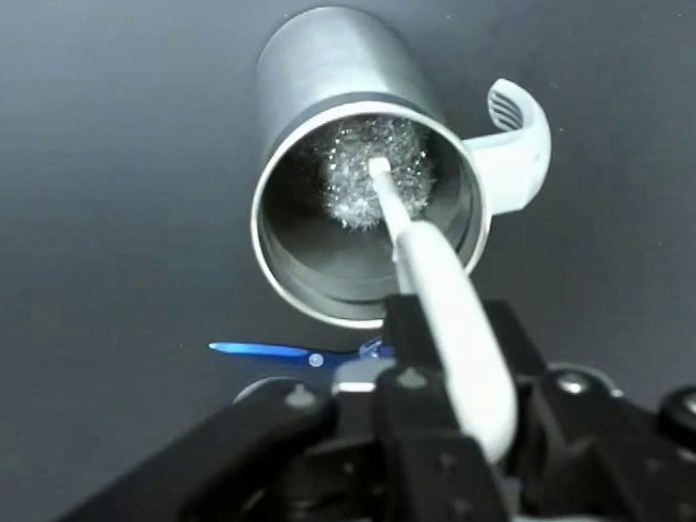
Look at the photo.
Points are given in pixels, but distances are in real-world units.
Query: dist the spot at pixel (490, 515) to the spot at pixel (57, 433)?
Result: approx. 21.8 in
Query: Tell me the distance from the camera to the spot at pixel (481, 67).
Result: approx. 19.3 in
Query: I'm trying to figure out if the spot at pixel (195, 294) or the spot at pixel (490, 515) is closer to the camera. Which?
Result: the spot at pixel (490, 515)
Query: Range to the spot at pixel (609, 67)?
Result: approx. 19.5 in
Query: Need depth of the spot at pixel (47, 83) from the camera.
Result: approx. 18.7 in
